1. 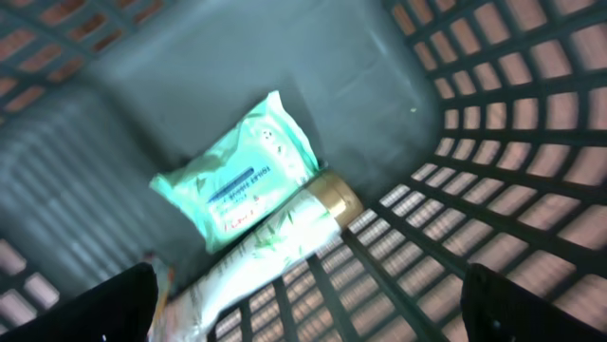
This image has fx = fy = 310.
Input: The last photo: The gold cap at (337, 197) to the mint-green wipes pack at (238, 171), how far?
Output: Roughly 0.08 m
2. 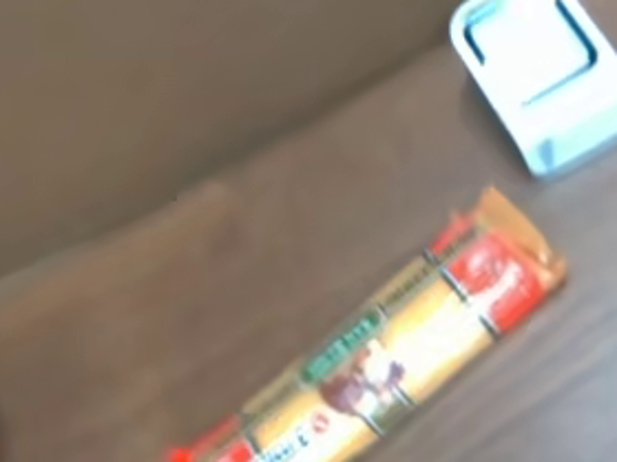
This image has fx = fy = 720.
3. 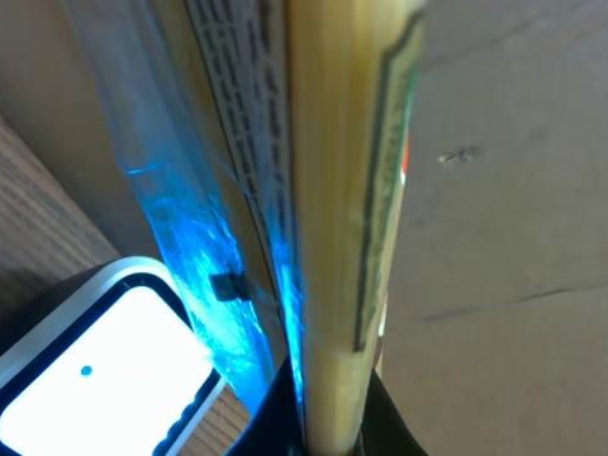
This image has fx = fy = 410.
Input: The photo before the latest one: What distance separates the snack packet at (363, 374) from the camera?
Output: Roughly 0.52 m
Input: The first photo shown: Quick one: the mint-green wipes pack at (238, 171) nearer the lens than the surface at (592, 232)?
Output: No
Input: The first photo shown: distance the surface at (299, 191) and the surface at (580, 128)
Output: Roughly 0.18 m
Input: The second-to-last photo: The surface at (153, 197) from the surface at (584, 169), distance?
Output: Roughly 0.39 m
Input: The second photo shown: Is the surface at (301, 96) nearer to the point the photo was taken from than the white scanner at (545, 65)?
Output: No
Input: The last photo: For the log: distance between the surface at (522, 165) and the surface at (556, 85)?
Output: Roughly 0.04 m
